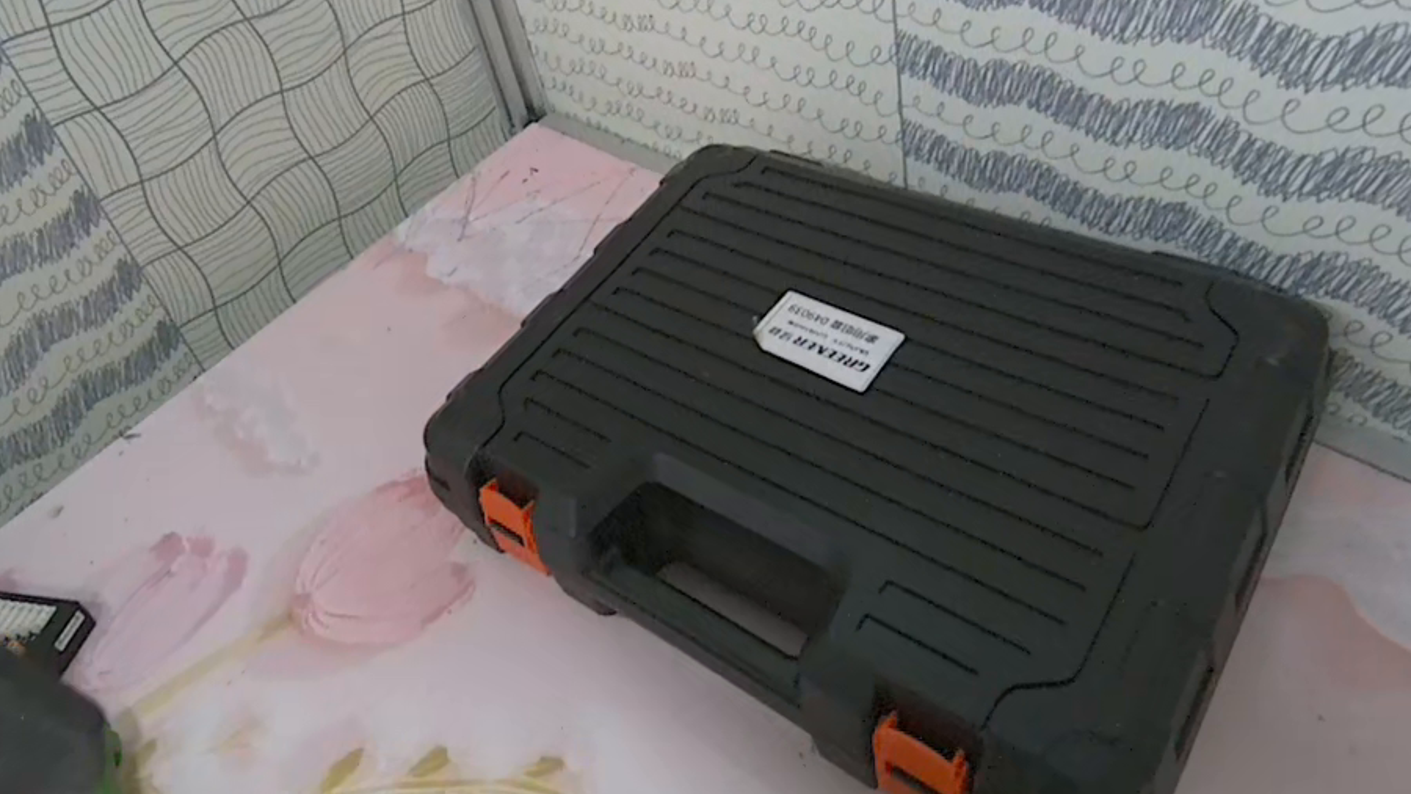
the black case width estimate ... 36.0 centimeters.
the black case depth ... 42.9 centimeters.
